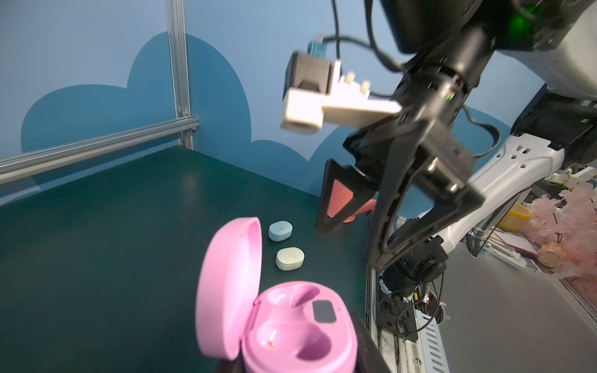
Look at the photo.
**Tell me the distance from the viewpoint to the point at [394, 285].**
40.3cm

**I need to know which is nearer the camera, the point at [266, 139] or the point at [491, 20].**
The point at [491, 20]

**Looking at this photo, what's the depth of the point at [109, 141]?**
49.3cm

